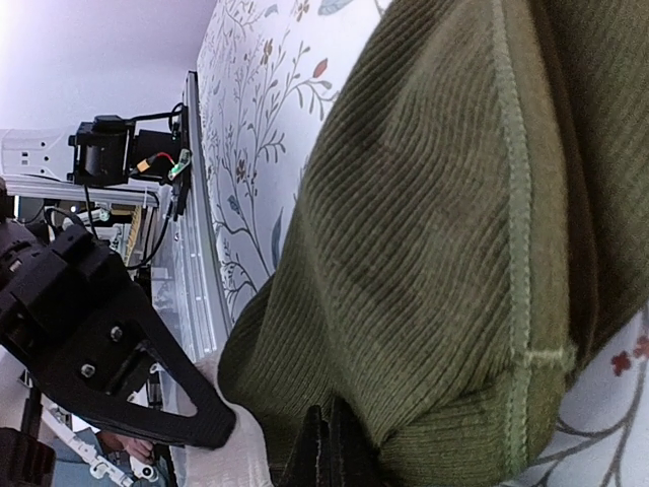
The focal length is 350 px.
What's the distance to the point at <374, 314> from the camera position?
Answer:
6.9 centimeters.
What's the distance to the point at <61, 264> from the camera position?
Answer:
11.3 centimeters.
What's the distance to the point at <278, 120> from the camera position?
Answer:
16.5 centimeters.
What's the distance to the point at <202, 366> from the camera position?
Answer:
13.3 centimeters.
What's the distance to the point at <101, 220> from the camera position?
Answer:
113.4 centimeters.
